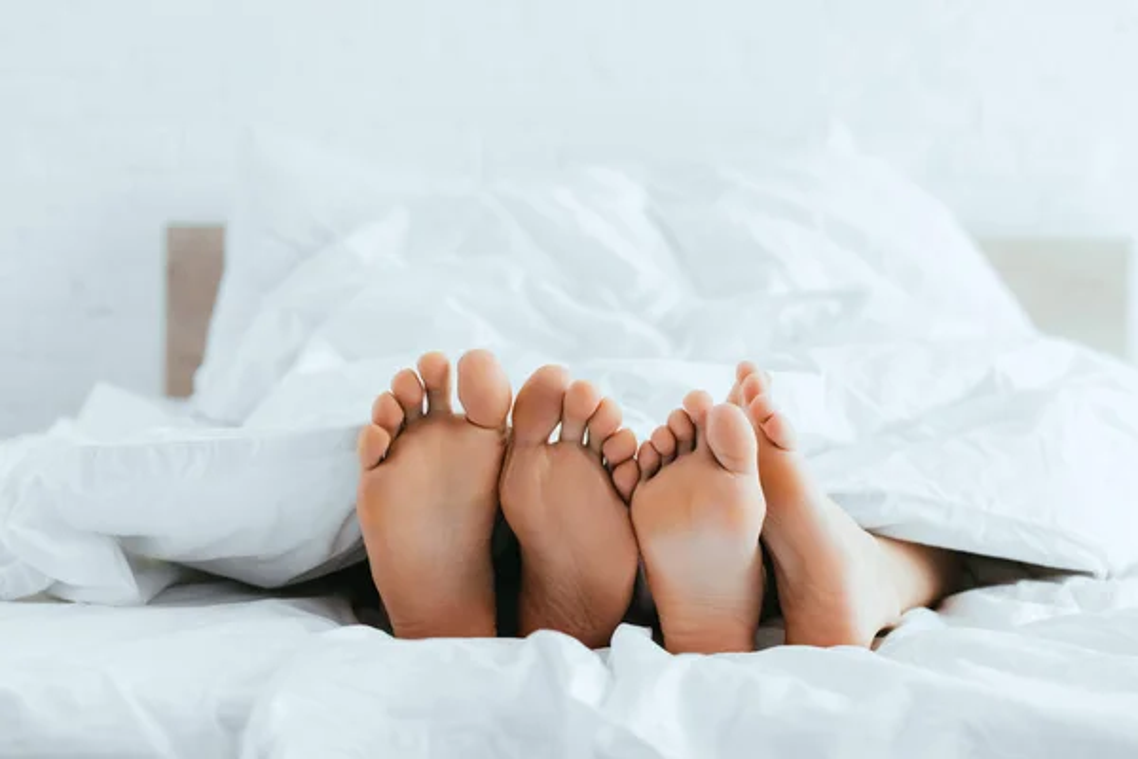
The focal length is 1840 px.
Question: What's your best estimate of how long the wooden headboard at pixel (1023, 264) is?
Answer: 158 cm

